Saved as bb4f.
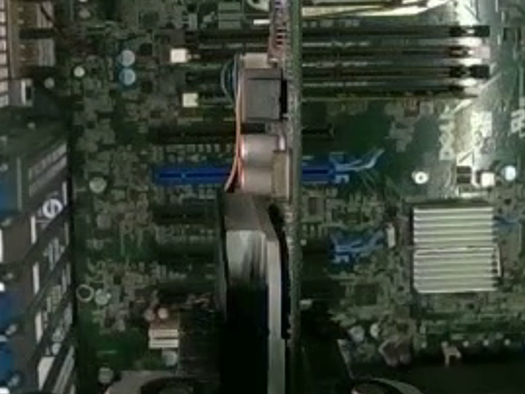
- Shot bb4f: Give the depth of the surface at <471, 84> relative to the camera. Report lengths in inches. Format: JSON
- {"answer_in": 15.4}
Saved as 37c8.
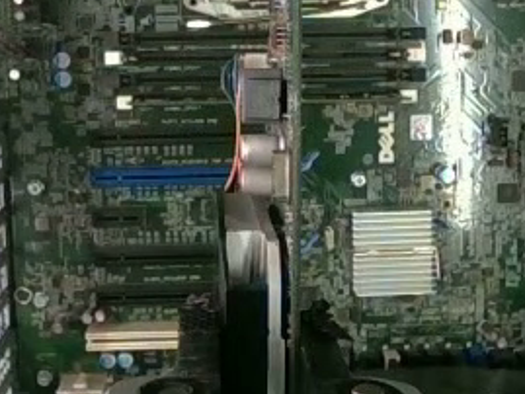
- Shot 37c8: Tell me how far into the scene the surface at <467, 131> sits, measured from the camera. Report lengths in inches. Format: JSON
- {"answer_in": 15.7}
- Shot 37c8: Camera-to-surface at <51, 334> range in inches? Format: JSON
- {"answer_in": 15.9}
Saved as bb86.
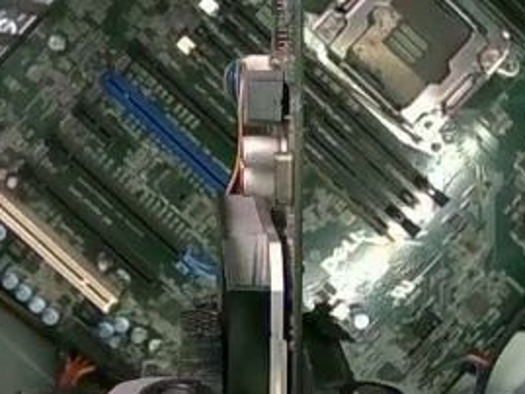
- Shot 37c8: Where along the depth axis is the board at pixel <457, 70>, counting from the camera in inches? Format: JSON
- {"answer_in": 15.4}
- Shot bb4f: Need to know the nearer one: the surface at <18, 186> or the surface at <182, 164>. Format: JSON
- {"answer": "surface at <18, 186>"}
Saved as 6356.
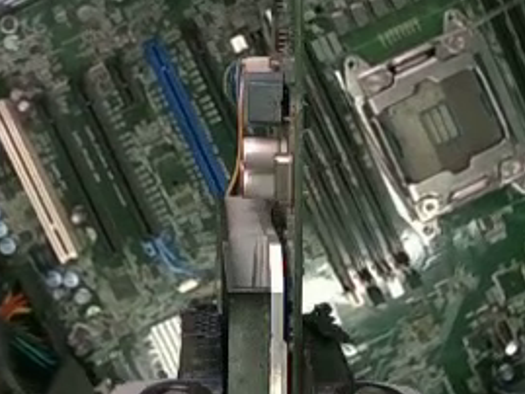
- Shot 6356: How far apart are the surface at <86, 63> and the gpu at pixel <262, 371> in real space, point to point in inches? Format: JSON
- {"answer_in": 10.8}
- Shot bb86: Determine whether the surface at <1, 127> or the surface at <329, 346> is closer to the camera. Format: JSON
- {"answer": "surface at <329, 346>"}
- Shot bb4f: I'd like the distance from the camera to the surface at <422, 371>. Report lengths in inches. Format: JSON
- {"answer_in": 15.8}
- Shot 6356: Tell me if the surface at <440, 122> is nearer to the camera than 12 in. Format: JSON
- {"answer": false}
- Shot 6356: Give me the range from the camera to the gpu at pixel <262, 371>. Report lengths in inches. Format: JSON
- {"answer_in": 5.4}
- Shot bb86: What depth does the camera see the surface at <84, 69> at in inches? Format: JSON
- {"answer_in": 14.9}
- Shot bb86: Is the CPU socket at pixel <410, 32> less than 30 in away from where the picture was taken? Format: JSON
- {"answer": true}
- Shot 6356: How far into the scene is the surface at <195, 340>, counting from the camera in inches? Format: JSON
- {"answer_in": 5.4}
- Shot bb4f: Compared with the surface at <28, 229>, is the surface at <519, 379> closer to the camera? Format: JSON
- {"answer": false}
